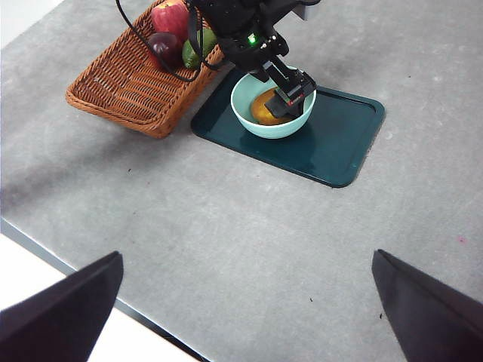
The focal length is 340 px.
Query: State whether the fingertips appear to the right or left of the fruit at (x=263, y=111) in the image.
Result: left
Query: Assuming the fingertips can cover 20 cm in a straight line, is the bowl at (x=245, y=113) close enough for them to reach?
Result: No
